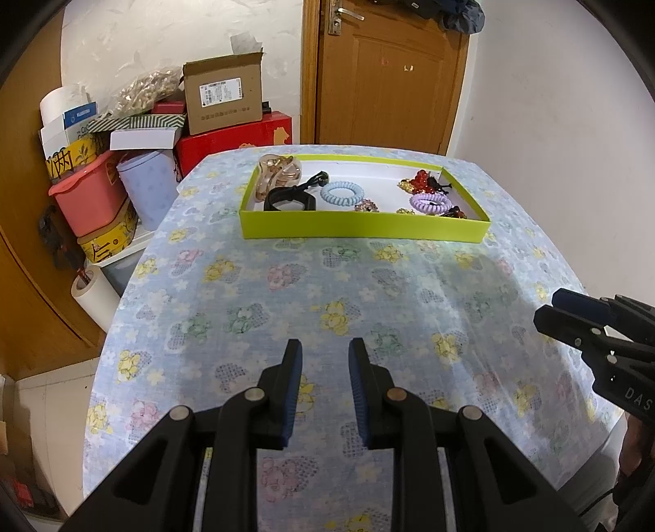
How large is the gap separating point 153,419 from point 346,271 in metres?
0.197

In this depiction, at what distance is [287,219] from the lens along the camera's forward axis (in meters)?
0.231

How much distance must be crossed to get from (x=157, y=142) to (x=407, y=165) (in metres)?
0.641

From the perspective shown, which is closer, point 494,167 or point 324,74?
point 324,74

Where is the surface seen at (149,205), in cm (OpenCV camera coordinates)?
(-53.8, -23.3, 61.4)

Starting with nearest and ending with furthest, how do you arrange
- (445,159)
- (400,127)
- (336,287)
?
(336,287) < (445,159) < (400,127)

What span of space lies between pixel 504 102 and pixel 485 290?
135.9 cm

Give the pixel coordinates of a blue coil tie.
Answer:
(342, 192)

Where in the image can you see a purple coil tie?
[431, 202]

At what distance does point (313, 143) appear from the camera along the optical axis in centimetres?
98.0

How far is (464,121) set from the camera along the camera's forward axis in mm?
1116

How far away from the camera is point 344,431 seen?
133 millimetres

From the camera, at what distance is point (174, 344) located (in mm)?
163

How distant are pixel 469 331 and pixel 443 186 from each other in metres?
0.236

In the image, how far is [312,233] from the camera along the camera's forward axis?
245 millimetres

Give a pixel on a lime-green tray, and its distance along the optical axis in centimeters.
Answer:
(360, 231), 24.5 centimeters

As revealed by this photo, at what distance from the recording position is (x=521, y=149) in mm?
838

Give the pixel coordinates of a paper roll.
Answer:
(92, 290)

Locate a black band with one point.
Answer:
(288, 195)

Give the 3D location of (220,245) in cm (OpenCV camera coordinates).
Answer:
(-10.5, -3.6, 23.9)

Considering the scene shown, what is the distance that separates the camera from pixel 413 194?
32.2cm

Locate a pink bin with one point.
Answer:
[88,196]

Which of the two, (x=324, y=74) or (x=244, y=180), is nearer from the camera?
(x=244, y=180)
